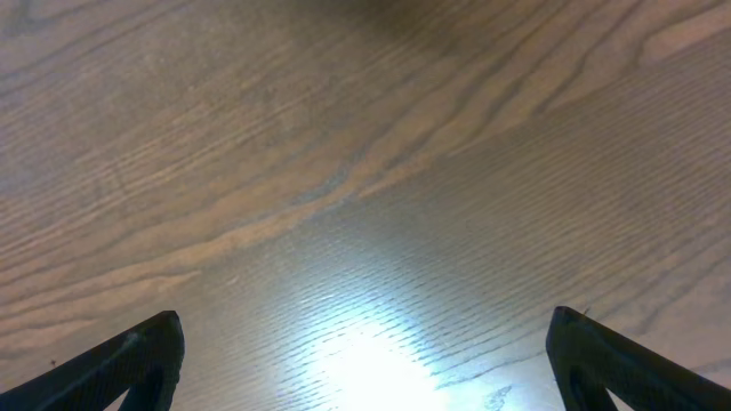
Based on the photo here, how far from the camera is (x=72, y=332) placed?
0.32 meters

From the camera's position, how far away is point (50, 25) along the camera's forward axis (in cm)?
29.4

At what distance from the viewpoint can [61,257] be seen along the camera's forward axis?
31.0cm

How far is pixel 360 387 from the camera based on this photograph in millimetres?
295

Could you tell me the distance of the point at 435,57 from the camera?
269 millimetres

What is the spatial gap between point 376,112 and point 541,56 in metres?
0.12

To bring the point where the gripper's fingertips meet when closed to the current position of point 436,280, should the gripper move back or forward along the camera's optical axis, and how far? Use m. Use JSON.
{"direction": "forward", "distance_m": 0.188}

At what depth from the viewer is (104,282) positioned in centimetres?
30.8

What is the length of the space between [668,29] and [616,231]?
14.4cm

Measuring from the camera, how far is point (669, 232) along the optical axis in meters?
0.26

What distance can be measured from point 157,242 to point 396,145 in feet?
0.69

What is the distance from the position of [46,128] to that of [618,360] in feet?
1.30

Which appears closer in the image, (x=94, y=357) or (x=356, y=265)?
(x=94, y=357)

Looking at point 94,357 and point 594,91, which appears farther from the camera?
point 594,91

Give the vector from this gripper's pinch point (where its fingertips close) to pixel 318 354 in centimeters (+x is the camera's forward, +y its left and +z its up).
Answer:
(20.1, 3.5, -8.6)

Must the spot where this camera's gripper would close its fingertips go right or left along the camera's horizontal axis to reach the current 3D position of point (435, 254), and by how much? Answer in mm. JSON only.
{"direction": "right", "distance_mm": 56}

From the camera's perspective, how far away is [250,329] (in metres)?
0.30

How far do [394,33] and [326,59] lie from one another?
0.05 m

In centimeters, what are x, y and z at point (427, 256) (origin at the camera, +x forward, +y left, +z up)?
(28.2, -5.0, -4.0)

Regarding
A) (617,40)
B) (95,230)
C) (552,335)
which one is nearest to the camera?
(552,335)

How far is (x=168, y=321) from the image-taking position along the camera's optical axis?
0.293 feet

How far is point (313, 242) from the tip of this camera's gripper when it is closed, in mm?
198

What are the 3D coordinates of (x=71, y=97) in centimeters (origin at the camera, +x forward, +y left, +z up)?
(29.7, 23.6, 8.6)

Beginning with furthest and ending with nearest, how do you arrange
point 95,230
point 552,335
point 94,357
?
point 95,230
point 552,335
point 94,357

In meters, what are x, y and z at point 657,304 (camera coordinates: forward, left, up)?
(0.269, -0.216, -0.074)

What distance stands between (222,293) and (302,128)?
5.83 inches

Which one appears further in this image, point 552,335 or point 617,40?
point 617,40
